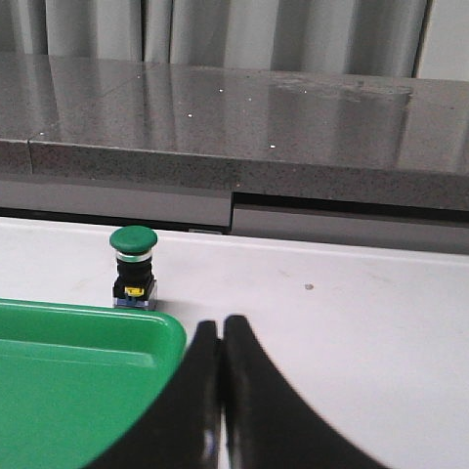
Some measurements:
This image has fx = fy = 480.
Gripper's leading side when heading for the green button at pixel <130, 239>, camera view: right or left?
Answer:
Left.
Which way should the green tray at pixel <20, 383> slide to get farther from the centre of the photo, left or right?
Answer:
Left.
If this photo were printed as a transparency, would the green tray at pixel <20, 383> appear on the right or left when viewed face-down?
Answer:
Right.
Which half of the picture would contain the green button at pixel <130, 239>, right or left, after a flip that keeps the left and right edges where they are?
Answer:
Left.
